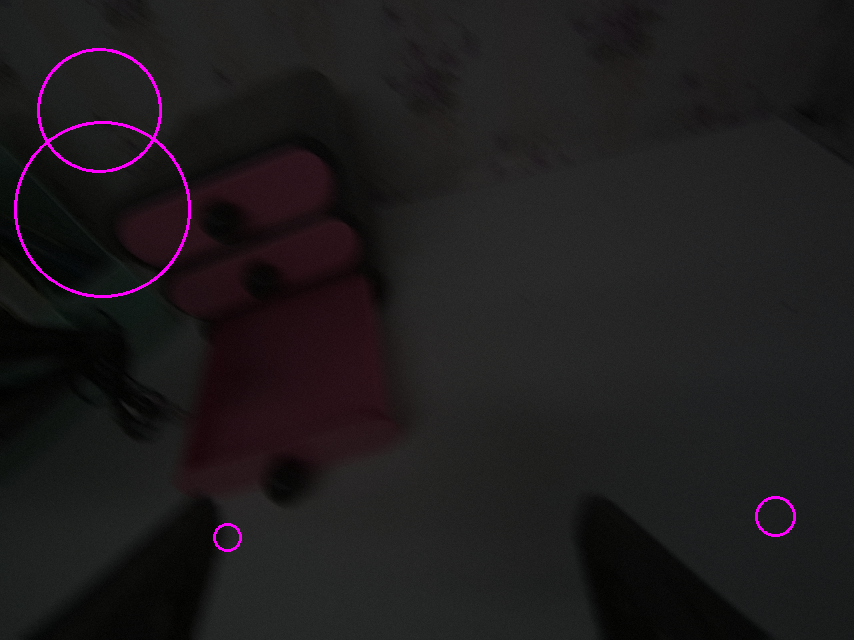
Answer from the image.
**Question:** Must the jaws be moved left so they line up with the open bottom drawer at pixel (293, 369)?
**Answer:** Yes.

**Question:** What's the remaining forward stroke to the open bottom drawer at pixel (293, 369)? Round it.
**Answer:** Estimated 9 inches.

